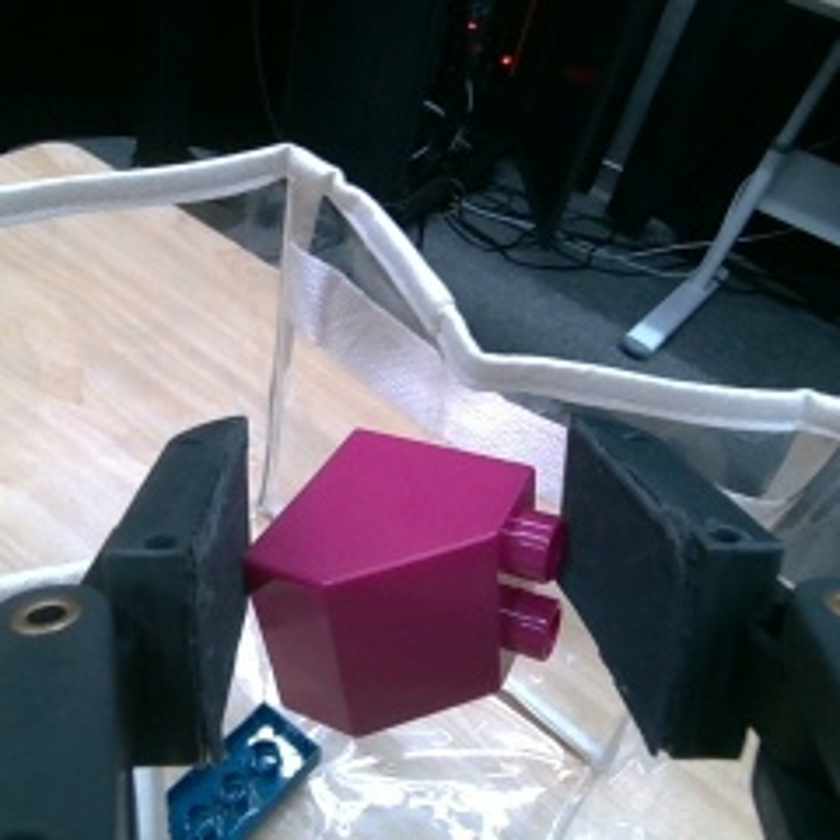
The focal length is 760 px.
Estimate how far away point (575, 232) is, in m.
1.955
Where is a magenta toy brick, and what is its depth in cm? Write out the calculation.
Pixel: (390, 554)
Edges: (256, 613), (558, 524)
Span in pixels = √((558 - 256)² + (613 - 524)²) = 315 px
Actual span ≈ 4.0 cm
Distance from the camera = focal length · actual span / span in pixels = 760 · 4.0 / 315 = 9.7 cm
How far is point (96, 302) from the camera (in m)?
0.479
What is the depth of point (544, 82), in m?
1.821
